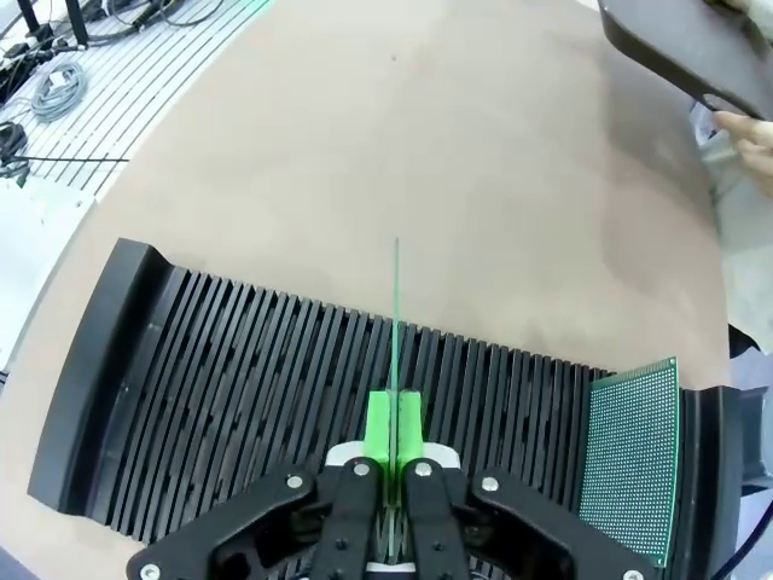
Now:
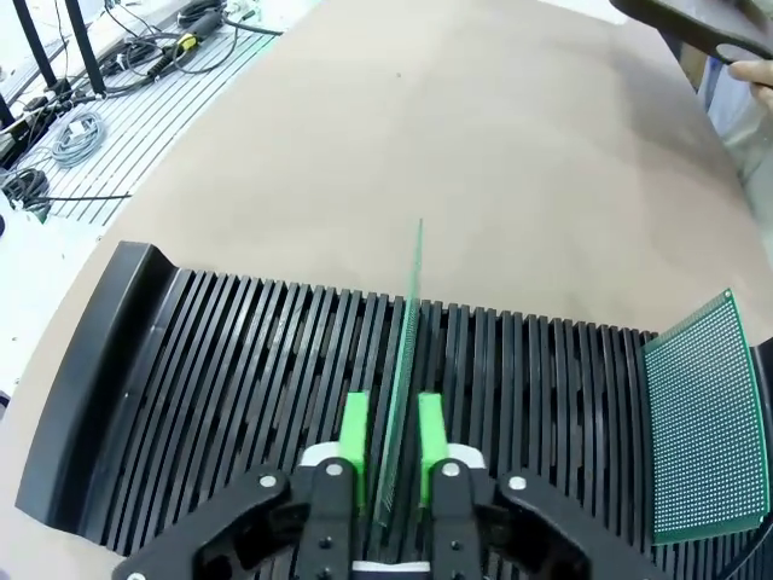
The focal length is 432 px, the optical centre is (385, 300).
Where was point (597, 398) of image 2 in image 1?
[541, 427]
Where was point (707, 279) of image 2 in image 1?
[659, 313]
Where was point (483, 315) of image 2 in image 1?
[452, 341]
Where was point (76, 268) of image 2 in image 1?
[55, 232]
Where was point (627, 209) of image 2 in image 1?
[595, 238]
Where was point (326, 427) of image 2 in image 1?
[307, 432]
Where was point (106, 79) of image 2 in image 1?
[89, 25]
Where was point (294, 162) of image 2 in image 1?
[283, 158]
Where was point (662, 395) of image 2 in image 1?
[599, 431]
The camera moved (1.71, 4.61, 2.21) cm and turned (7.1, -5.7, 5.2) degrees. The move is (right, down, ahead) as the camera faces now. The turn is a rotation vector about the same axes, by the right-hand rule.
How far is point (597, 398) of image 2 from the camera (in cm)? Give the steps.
Same point in image 1: (541, 427)
Lens distortion: too large to triangulate
Depth: about 22.3 cm
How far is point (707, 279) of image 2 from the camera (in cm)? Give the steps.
Same point in image 1: (659, 313)
Lens distortion: too large to triangulate
Depth: about 29.2 cm
